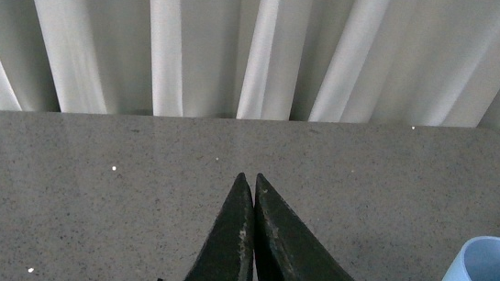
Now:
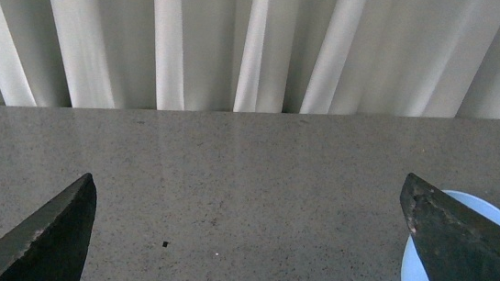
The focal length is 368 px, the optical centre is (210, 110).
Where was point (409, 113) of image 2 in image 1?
[428, 122]
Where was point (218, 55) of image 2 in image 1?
[221, 58]
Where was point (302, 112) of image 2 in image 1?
[311, 120]
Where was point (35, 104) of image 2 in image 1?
[19, 108]
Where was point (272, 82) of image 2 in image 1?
[280, 88]
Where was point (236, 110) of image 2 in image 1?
[239, 117]
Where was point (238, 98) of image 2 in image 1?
[242, 104]
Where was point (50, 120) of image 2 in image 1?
[35, 127]
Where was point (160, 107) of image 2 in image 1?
[156, 113]
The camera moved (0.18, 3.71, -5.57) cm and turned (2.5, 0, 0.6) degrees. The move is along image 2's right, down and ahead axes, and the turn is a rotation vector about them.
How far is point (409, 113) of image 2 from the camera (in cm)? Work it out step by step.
In image 1: (428, 122)
Lens distortion: small
Corrected for the turn = (428, 122) rotated by (-2.5, 0, -0.6) degrees = (429, 136)
Parallax in y = 136 - 113 = 23 px
Pixels from centre = 136 - 110 = 26 px
Depth = (focal length · move down - pixels from centre · move ahead) / parallax = (368 · 3.71 - 26 · (-5.57)) / 23 = (1365.28 - (-144.82)) / 23 = 1510.1 / 23 = 65.7 cm
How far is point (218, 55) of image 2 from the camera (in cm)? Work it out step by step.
In image 1: (221, 58)
Lens distortion: small
Corrected for the turn = (221, 58) rotated by (-2.5, 0, -0.6) degrees = (220, 74)
Parallax in y = 74 - 55 = 19 px
Pixels from centre = 74 - 110 = -36 px
Depth = (focal length · move down - pixels from centre · move ahead) / parallax = (368 · 3.71 - (-36) · (-5.57)) / 19 = (1365.28 - 200.52) / 19 = 1164.76 / 19 = 61.3 cm
